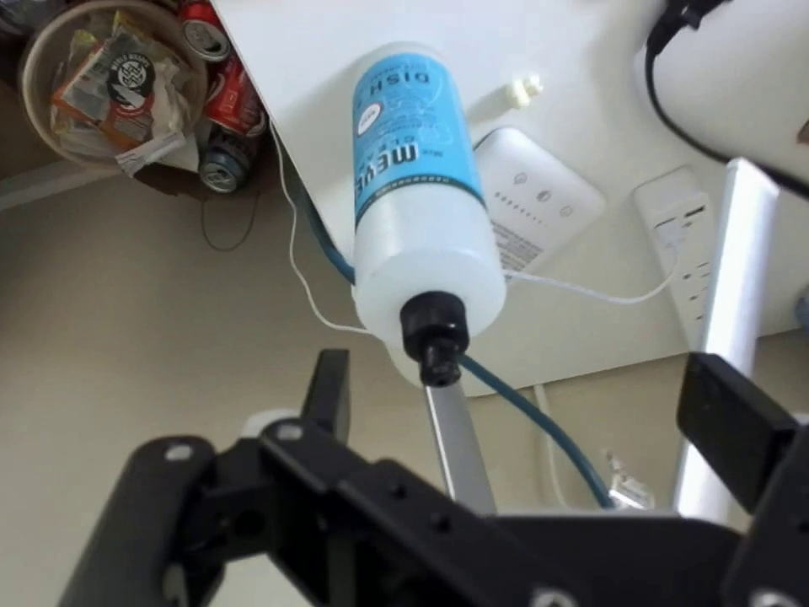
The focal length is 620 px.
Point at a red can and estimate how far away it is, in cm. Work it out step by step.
Position in the image: (235, 112)
Opposite edges: (215, 74), (247, 135)
Size in the image = √((247 − 215)² + (135 − 74)²) = 69 px
Real size ≈ 8.2 cm
Distance = focal length × real size ÷ size in the image = 620 × 8.2 ÷ 69 = 73.7 cm
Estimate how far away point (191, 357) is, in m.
0.807
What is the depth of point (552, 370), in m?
0.609
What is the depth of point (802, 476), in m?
0.096
